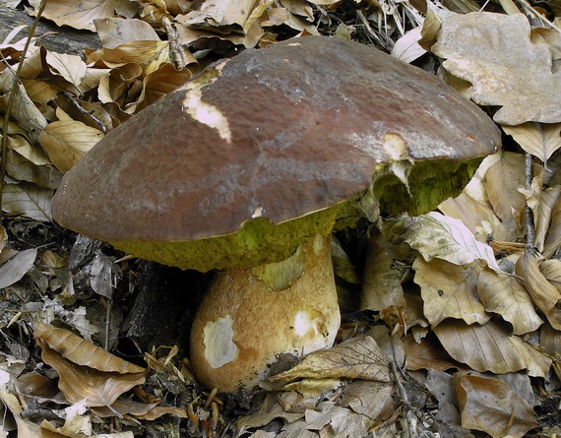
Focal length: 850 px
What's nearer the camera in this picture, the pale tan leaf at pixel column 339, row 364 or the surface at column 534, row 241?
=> The pale tan leaf at pixel column 339, row 364 is closest.
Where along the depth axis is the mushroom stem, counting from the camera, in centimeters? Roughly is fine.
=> 42 cm.
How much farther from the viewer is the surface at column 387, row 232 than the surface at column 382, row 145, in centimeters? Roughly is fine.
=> Estimated 15 cm.
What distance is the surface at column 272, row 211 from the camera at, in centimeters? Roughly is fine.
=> 33 cm or so.
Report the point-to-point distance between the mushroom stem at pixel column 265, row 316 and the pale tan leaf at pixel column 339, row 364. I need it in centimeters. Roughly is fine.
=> 4 cm or so.
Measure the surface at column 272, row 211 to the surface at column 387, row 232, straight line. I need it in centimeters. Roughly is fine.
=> Close to 17 cm.
